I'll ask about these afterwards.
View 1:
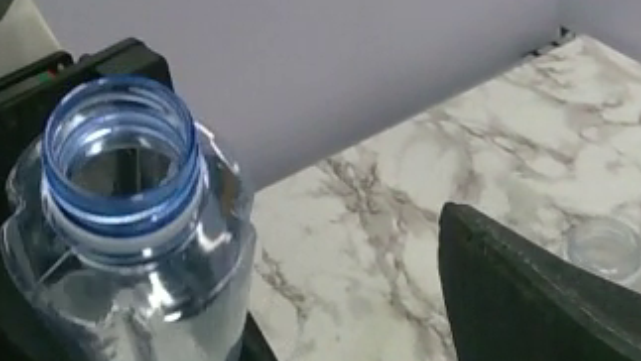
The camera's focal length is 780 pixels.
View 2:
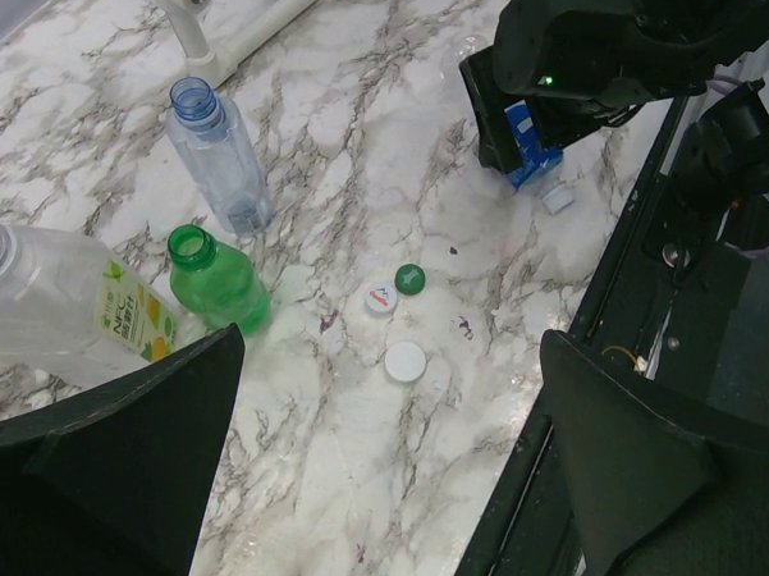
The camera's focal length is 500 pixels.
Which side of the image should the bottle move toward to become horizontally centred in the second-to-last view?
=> Right.
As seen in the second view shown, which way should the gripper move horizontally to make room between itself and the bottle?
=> Right.
